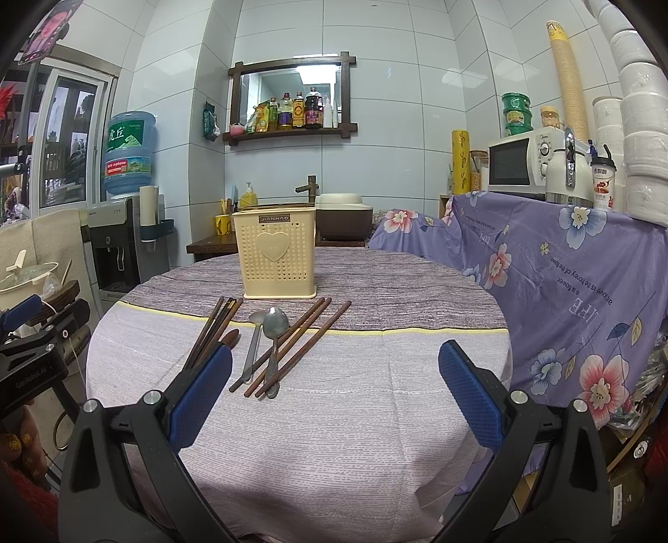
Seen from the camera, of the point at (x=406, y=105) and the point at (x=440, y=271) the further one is the point at (x=406, y=105).
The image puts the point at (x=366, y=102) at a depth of 1.26 m.
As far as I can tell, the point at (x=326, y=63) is 1.16 m from the camera.
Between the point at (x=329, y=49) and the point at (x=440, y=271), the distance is 1.51 m.
